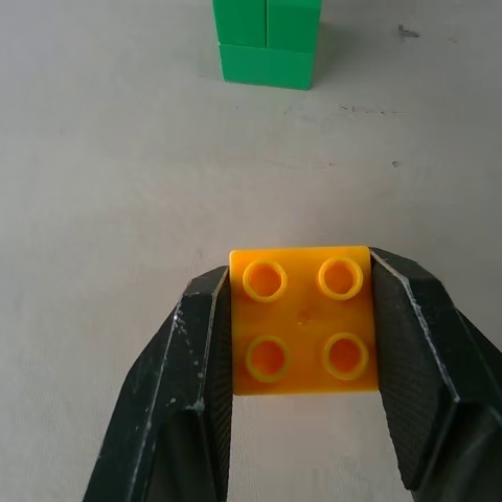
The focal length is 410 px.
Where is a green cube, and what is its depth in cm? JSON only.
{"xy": [247, 65], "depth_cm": 13.9}
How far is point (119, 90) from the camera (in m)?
0.144
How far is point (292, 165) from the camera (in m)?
0.136
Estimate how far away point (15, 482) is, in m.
0.114
